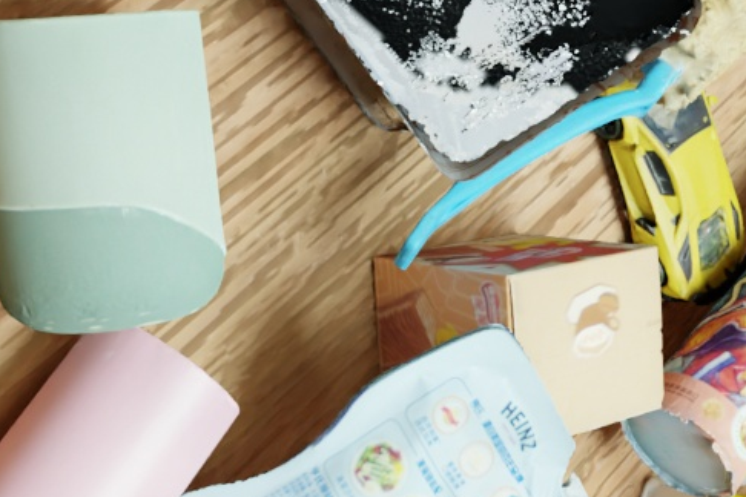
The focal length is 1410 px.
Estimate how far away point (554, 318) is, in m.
0.602
